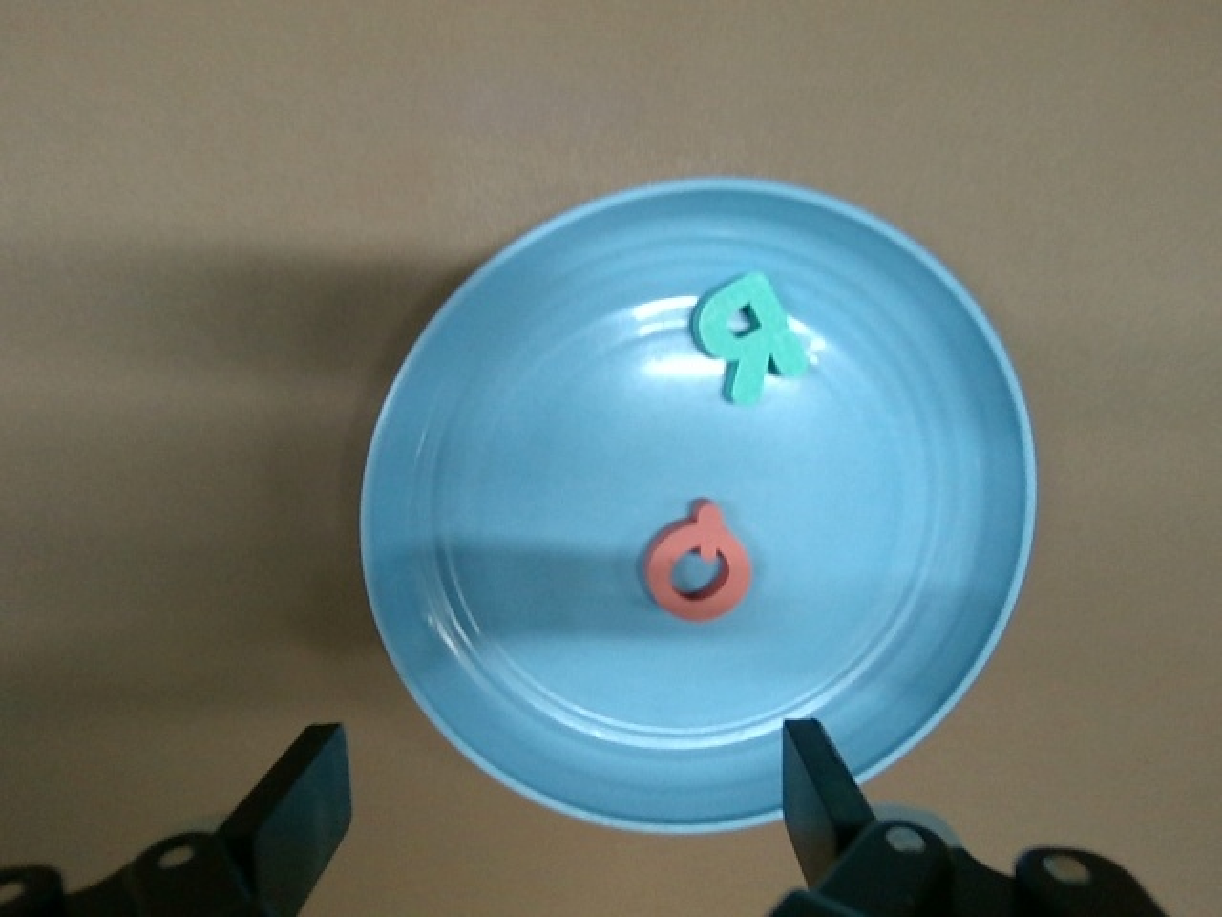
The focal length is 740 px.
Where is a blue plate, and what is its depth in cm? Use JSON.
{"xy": [478, 421], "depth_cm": 21.6}
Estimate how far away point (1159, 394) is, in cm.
24.2
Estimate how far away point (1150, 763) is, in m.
0.274
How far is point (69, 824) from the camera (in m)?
0.241
